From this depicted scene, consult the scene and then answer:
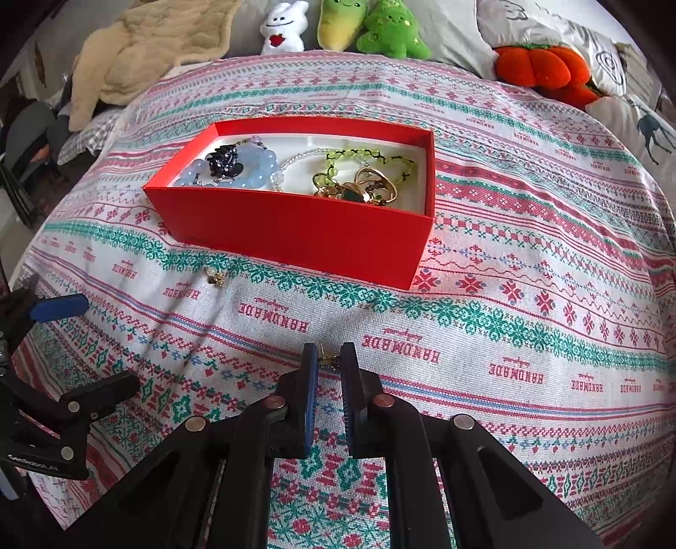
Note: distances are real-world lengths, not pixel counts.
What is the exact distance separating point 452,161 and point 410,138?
0.08m

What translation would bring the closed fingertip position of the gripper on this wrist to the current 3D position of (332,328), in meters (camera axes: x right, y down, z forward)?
(0.000, -0.014, 0.003)

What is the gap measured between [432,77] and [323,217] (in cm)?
36.2

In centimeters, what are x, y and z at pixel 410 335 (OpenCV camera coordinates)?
(4.0, 2.5, 12.3)

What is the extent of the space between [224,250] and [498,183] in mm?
231

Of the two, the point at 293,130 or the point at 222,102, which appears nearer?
the point at 293,130

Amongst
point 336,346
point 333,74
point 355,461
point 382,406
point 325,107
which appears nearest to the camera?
point 382,406

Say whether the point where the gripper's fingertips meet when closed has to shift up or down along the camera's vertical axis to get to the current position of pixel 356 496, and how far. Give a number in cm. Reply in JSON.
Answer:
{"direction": "down", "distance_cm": 5.4}

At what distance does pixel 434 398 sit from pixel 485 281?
76 millimetres

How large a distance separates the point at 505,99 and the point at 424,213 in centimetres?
36.5

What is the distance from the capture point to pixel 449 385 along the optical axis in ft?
0.37

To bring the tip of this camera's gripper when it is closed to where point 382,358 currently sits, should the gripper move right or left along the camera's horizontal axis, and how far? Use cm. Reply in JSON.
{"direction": "right", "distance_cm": 2.5}

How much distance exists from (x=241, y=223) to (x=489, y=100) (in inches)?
15.11

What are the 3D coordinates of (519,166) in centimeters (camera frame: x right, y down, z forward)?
(20.4, -12.9, 20.3)

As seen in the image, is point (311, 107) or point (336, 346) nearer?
point (336, 346)

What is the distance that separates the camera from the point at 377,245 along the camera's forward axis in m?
0.12

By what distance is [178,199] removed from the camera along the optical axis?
0.14 m

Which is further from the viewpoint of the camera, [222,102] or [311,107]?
[222,102]

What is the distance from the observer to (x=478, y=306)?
0.13 meters

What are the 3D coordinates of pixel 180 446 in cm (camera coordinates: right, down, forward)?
(-4.2, 4.5, 5.3)

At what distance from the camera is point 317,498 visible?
0.08 meters

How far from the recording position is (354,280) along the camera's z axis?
0.480ft

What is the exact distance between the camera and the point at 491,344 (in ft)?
0.39

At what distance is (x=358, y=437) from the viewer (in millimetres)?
67

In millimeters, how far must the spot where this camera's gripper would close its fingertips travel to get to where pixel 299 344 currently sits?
19

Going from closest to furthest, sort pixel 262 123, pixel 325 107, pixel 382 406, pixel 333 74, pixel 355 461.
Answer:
pixel 382 406 → pixel 355 461 → pixel 262 123 → pixel 325 107 → pixel 333 74

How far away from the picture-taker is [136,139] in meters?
0.30
